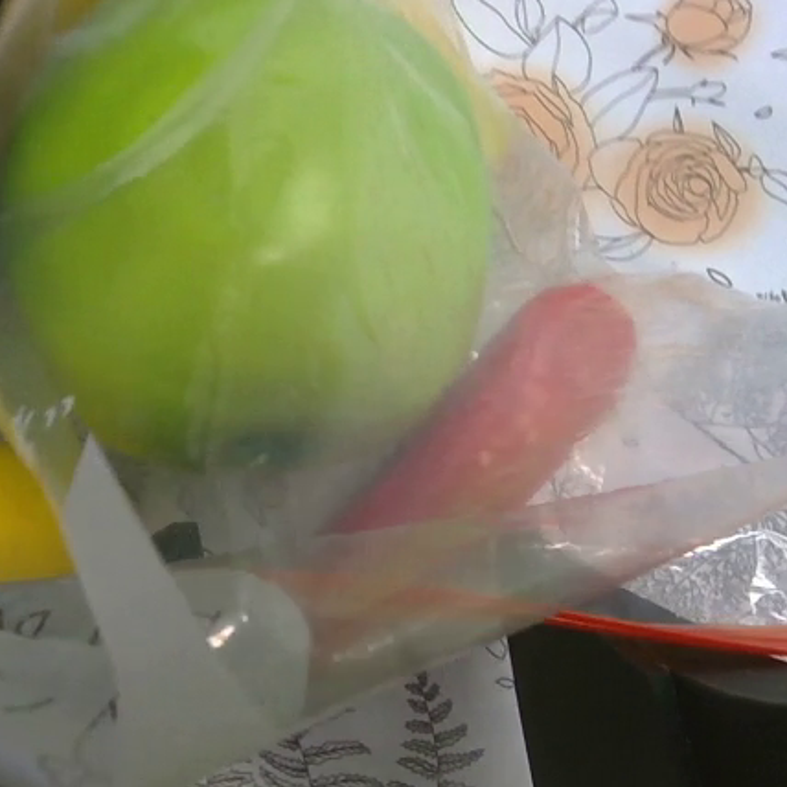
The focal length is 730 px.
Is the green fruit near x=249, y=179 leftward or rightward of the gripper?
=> The answer is left.
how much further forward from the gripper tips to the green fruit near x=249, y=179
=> 0.01 metres.
